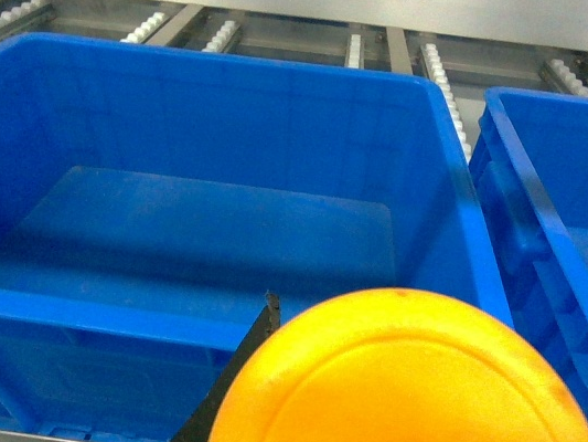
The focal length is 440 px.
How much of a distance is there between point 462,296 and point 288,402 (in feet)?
0.70

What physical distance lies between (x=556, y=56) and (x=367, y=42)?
0.42 meters

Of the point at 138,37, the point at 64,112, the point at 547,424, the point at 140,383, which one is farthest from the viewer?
the point at 138,37

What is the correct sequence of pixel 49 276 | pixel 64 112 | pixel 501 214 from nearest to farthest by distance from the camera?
pixel 501 214 → pixel 49 276 → pixel 64 112

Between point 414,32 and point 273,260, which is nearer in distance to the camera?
point 273,260

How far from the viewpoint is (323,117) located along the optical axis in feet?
1.52

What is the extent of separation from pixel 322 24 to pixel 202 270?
0.75m

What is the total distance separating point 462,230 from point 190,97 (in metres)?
0.32

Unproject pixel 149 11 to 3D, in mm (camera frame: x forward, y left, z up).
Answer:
(1024, 331, 480)

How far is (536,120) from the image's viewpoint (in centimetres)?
44.0

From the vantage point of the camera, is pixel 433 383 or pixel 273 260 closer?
pixel 433 383

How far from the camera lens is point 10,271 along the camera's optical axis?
0.43 m

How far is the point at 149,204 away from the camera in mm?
504

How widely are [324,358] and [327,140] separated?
16.73 inches

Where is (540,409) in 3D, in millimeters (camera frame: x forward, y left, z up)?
(65, -37, -28)

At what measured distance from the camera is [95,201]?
0.50 meters

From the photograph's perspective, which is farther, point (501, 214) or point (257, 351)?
point (501, 214)

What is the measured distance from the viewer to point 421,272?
1.166 feet

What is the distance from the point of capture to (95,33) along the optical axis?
40.80 inches

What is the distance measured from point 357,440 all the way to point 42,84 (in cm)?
52.1

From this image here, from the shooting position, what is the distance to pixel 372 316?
7.4 centimetres

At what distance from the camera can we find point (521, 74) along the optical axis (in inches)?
38.82

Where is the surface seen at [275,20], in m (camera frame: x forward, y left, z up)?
(1.001, 0.042, 0.451)
